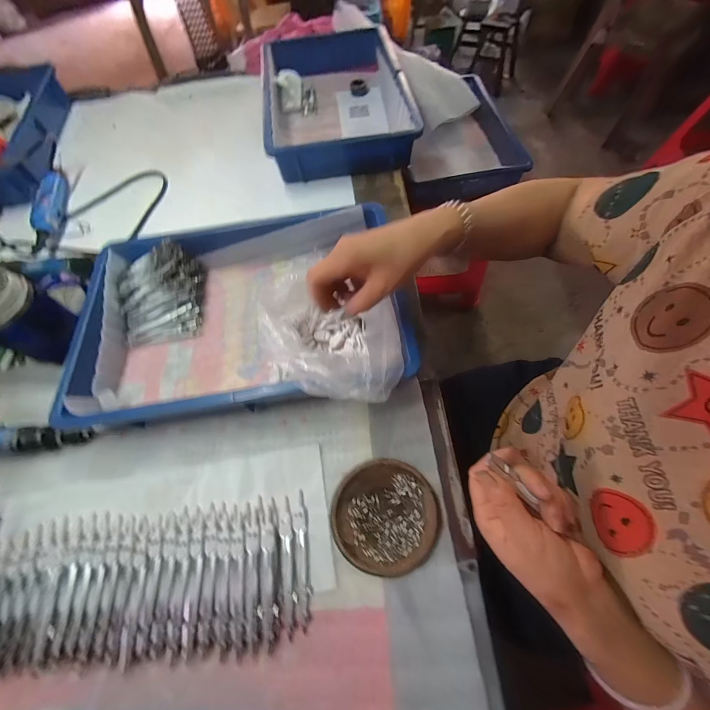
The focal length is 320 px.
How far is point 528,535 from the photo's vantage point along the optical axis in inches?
9.37

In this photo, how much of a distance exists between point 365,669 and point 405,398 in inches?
10.66

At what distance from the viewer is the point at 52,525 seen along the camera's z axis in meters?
0.37

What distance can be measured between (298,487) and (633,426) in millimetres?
327

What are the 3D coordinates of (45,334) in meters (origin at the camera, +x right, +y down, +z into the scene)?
(-0.420, -0.028, 0.427)

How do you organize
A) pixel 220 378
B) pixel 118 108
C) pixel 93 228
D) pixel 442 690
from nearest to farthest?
pixel 442 690, pixel 220 378, pixel 93 228, pixel 118 108

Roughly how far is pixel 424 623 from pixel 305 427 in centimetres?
23.5

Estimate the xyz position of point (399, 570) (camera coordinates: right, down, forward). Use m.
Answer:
(0.046, 0.222, 0.324)

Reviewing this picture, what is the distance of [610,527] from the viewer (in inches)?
9.88

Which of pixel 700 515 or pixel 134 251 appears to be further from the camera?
pixel 134 251

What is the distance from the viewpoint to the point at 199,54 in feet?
4.01

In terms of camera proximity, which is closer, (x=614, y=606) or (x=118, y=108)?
(x=614, y=606)

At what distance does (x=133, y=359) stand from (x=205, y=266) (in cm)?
18.0

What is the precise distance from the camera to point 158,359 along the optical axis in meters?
0.46

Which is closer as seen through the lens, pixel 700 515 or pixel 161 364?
pixel 700 515

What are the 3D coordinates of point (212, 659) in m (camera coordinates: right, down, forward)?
(-0.141, 0.302, 0.313)

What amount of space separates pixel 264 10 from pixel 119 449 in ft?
8.64

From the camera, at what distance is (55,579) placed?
0.35 meters

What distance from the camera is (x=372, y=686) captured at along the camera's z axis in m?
0.29

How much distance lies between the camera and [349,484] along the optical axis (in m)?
0.36

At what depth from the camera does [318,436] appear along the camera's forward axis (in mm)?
400

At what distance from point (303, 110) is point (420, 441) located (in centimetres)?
77.8

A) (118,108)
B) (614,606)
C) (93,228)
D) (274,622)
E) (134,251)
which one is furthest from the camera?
(118,108)
